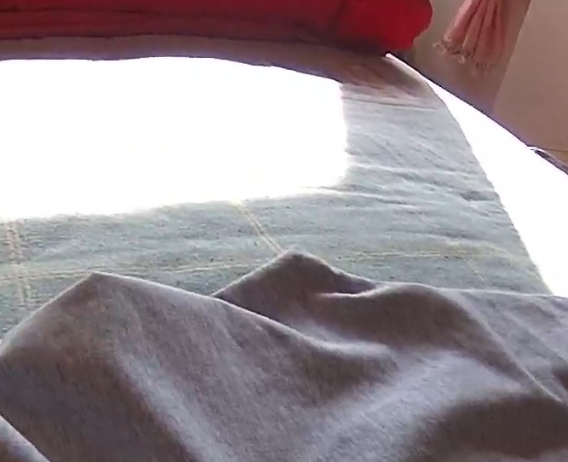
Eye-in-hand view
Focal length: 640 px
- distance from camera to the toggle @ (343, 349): not visible
